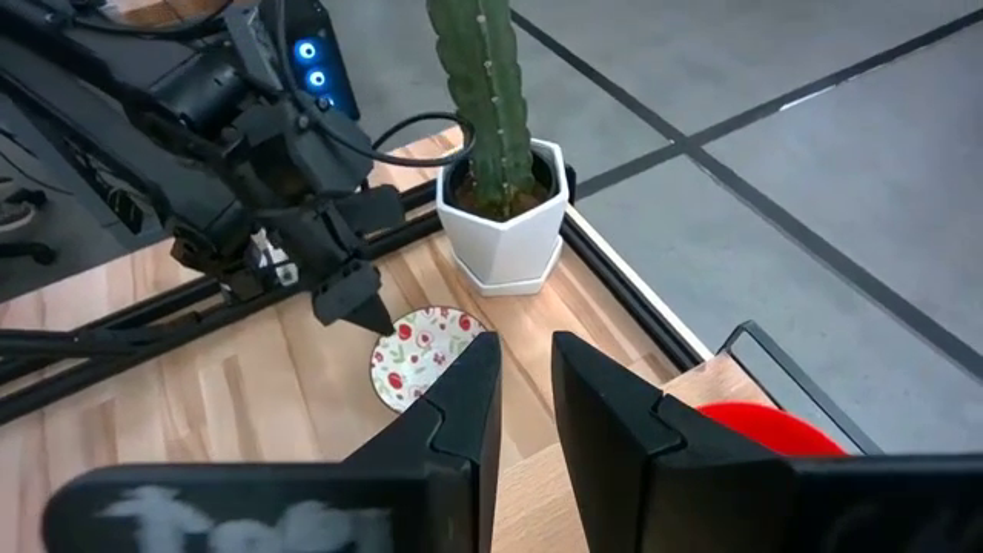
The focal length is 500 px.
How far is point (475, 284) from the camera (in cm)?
57.6
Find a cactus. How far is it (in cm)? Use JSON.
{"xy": [472, 23], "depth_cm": 37.8}
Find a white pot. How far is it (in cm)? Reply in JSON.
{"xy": [507, 252], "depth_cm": 50.9}
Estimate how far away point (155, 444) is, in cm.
49.9
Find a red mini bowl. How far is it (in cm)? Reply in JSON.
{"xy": [784, 432], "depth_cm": 27.6}
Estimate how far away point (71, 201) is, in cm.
201.2
